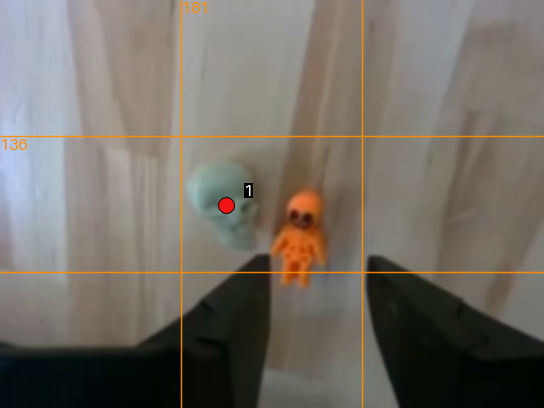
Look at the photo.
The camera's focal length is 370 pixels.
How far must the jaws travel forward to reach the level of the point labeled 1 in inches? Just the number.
0.9
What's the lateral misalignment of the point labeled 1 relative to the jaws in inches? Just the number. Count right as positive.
-1.2
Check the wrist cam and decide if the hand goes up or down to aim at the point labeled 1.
up
